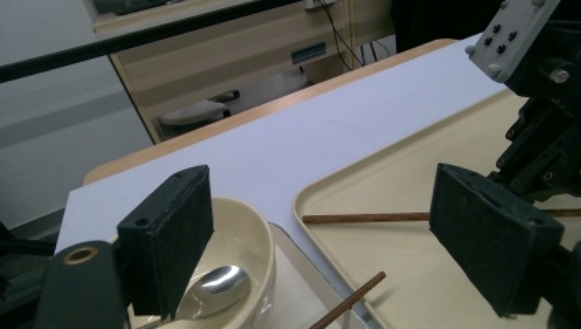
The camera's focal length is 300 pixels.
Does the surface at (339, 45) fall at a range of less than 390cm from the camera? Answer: yes
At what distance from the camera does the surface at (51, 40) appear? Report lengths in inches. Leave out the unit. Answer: 42.1
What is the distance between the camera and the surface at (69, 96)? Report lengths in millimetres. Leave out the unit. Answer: 1154
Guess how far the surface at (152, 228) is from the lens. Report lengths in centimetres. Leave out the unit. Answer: 6.5
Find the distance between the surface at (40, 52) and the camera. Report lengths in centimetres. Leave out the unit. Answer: 106.9
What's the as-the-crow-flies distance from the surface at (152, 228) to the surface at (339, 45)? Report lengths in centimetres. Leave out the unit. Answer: 175.2
